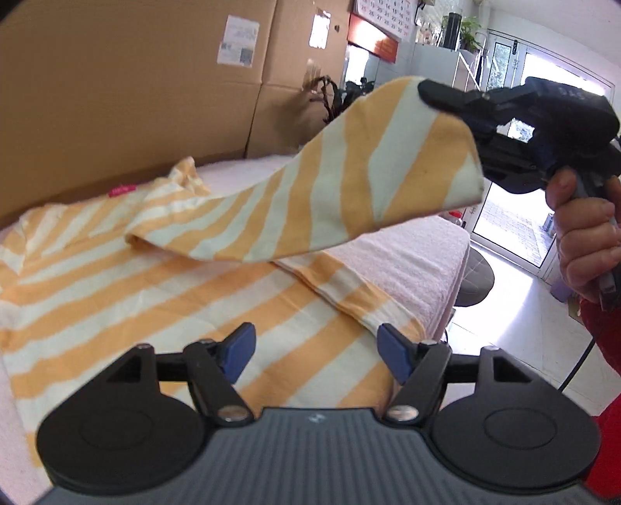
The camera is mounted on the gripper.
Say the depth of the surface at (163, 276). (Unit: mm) The range from the camera to the surface at (163, 276) is 217 mm.
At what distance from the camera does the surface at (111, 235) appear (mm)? The range from the camera to the surface at (111, 235) is 248 mm.
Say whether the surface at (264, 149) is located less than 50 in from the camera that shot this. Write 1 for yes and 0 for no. 1
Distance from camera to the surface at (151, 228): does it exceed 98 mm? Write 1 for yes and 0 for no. 1
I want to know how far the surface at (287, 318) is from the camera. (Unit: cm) Looking through the camera, the surface at (287, 318) is about 20.5 cm away.
